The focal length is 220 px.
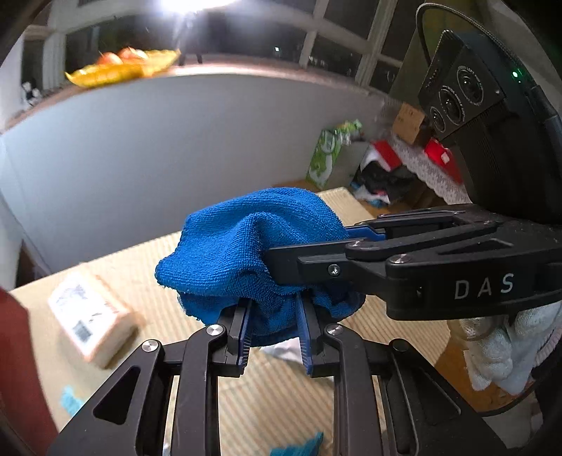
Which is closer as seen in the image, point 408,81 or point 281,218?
point 281,218

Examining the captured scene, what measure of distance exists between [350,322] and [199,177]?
58.2 centimetres

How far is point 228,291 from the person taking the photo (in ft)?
0.33

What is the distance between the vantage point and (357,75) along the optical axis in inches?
58.80

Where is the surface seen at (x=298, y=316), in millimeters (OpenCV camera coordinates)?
(10, 40, 97)

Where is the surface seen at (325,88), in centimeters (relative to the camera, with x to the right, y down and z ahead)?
(16.8, -50.7, 62.1)

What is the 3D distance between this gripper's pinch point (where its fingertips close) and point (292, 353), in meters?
0.15

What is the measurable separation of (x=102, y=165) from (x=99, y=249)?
32.0cm

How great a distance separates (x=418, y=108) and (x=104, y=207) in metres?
1.33

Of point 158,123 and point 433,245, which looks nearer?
point 433,245

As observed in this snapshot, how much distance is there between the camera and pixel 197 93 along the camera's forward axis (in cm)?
43.1

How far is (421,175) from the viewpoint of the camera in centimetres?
90.2

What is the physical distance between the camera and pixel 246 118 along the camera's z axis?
56.7 cm

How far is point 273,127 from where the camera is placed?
2.124ft

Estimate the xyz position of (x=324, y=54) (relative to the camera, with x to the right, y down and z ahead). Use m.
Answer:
(0.358, -1.360, 1.200)

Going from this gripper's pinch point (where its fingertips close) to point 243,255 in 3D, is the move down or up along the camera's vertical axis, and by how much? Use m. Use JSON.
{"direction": "up", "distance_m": 0.024}

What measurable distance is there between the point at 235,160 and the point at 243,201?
1.943 ft

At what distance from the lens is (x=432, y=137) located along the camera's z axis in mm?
742

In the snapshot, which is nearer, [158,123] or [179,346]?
[179,346]

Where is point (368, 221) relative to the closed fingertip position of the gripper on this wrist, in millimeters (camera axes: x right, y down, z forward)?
(64, -43, 13)

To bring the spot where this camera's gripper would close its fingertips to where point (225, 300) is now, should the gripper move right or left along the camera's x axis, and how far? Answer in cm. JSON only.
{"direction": "left", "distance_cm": 2.8}

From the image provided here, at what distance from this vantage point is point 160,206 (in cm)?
61.2

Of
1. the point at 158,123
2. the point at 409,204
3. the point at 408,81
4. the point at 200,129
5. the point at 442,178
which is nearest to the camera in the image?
the point at 158,123

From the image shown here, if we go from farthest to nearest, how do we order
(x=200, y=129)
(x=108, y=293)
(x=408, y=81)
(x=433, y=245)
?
(x=408, y=81) > (x=200, y=129) > (x=108, y=293) > (x=433, y=245)

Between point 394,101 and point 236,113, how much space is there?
815 mm

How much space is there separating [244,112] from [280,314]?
23.51 inches

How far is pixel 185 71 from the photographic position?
1.246ft
